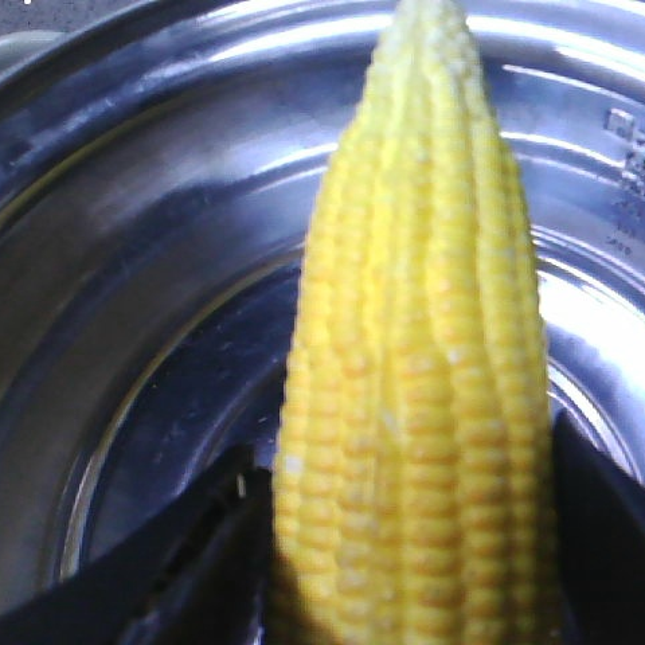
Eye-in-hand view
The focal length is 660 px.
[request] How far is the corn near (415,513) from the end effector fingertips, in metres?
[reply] 0.032
